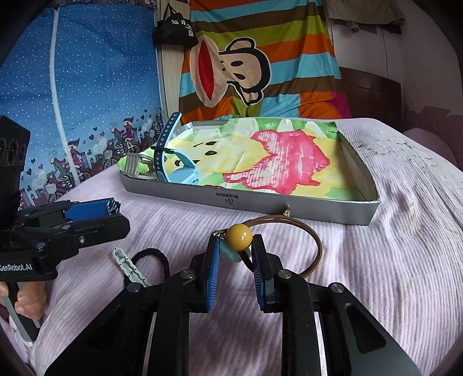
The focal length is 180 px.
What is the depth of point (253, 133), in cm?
35.8
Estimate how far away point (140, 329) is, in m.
0.047
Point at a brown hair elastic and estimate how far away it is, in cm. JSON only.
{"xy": [315, 246], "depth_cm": 13.6}
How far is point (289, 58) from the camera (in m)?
1.046
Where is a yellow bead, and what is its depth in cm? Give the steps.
Pixel: (239, 236)
Endpoints: (230, 227), (248, 247)
Size in pixels = √((248 - 230)² + (247 - 227)²) = 27 px
Real size ≈ 1.7 cm
Distance from the camera = focal length × real size / size in pixels = 180 × 1.7 / 27 = 11.3 cm
